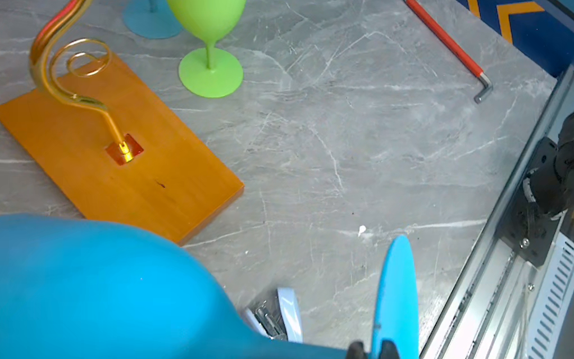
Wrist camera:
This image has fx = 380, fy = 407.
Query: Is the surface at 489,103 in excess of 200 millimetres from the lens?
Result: Yes
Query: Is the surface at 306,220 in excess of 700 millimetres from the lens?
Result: No
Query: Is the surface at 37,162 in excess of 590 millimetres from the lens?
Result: No
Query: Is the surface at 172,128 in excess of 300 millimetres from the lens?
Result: Yes
